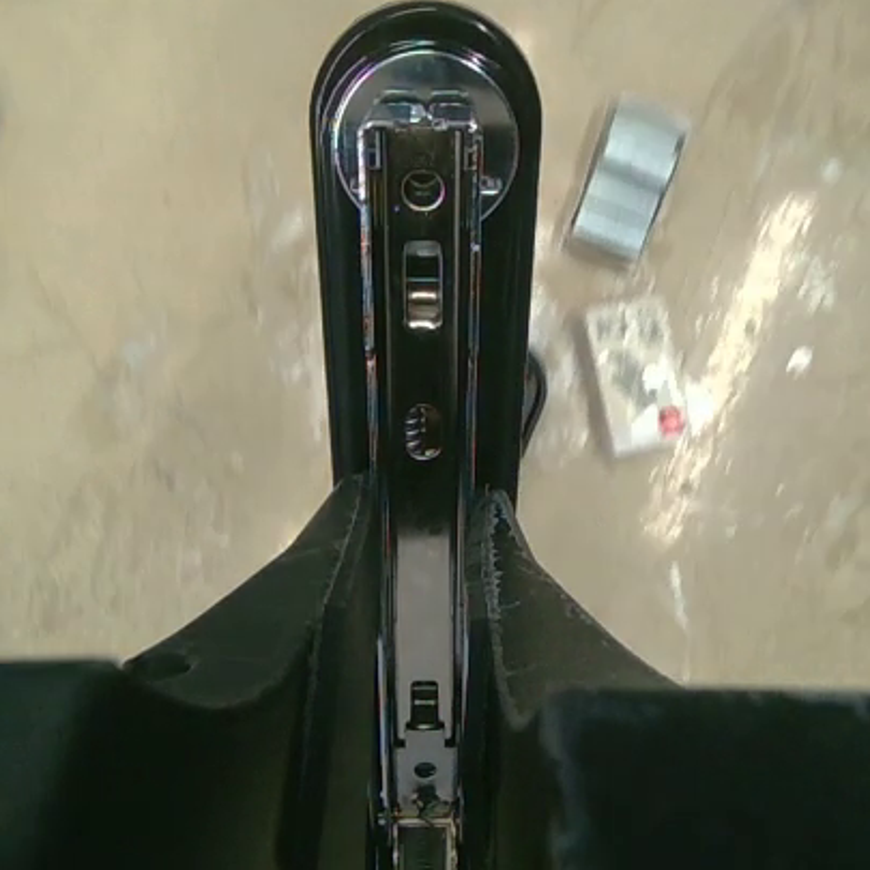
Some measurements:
- the tiny white box located at 639,392 width across: 3.1 centimetres.
- the tiny white box located at 639,392 distance from lens: 30.5 centimetres.
- the tiny white box located at 639,392 end-to-end length: 5.5 centimetres.
